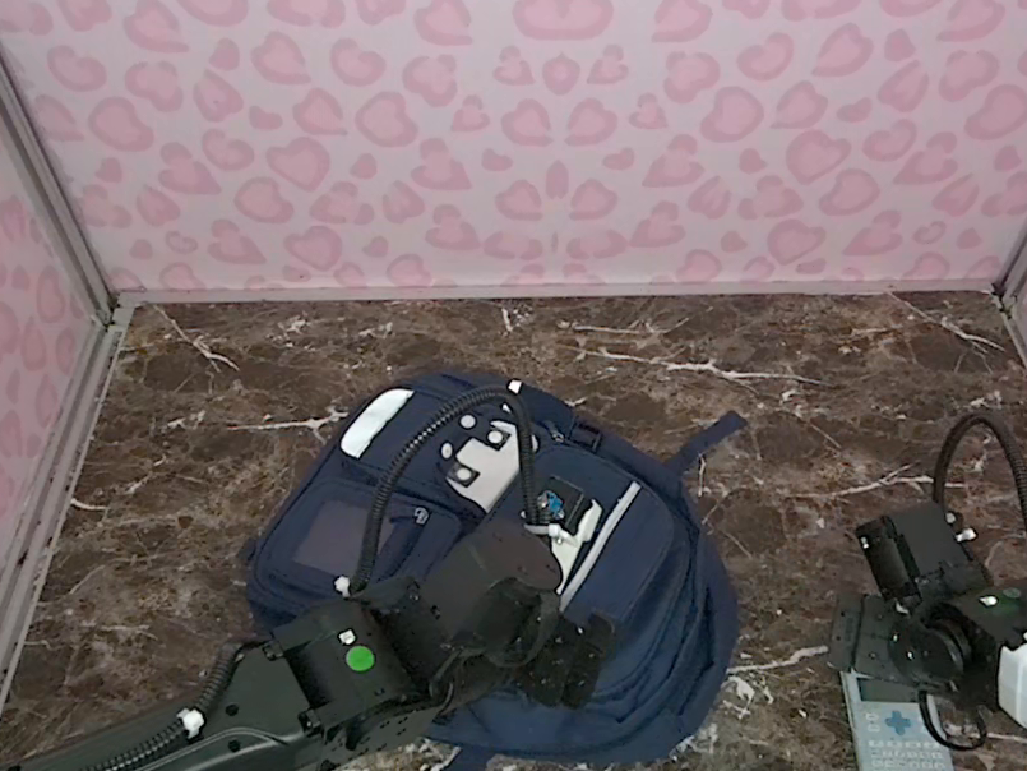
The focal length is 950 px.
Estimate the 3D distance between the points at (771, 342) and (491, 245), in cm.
37.0
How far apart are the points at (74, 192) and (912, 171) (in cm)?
100.4
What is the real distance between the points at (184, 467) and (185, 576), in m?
0.138
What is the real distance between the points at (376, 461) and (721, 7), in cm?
58.5
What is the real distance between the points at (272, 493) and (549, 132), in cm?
51.0
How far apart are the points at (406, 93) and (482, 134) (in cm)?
9.8
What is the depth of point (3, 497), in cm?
106.1
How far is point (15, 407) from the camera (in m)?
1.091
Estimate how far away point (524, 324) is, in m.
1.206
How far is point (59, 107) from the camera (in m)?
1.063
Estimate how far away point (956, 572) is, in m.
0.680
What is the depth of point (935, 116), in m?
1.081
